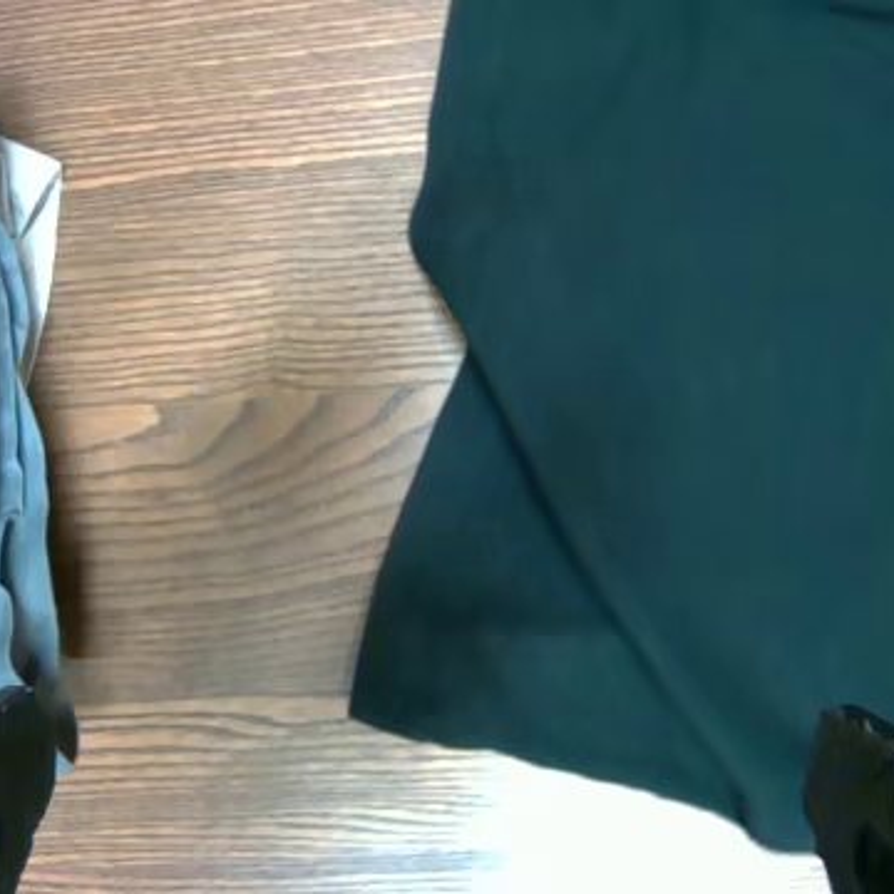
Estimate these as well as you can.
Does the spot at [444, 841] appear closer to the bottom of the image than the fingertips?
yes

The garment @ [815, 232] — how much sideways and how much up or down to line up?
145 millimeters to the right; 12 millimeters up

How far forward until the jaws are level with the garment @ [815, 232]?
241 millimeters

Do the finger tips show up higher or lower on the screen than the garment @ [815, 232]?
lower

